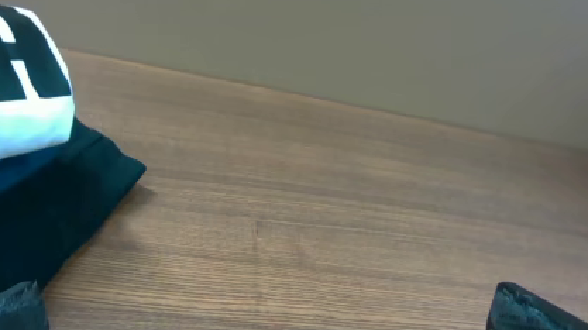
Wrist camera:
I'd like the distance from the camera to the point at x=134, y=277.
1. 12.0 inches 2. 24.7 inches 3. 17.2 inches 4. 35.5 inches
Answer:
1
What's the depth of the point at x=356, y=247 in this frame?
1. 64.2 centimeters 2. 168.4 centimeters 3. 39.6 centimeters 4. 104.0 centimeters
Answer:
3
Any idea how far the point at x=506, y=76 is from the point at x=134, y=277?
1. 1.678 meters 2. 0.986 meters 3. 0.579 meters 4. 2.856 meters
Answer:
3
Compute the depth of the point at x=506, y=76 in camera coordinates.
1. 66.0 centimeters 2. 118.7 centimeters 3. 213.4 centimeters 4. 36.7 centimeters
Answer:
1
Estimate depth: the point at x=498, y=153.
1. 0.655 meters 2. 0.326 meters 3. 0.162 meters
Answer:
1
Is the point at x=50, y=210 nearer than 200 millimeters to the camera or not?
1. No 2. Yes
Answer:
1
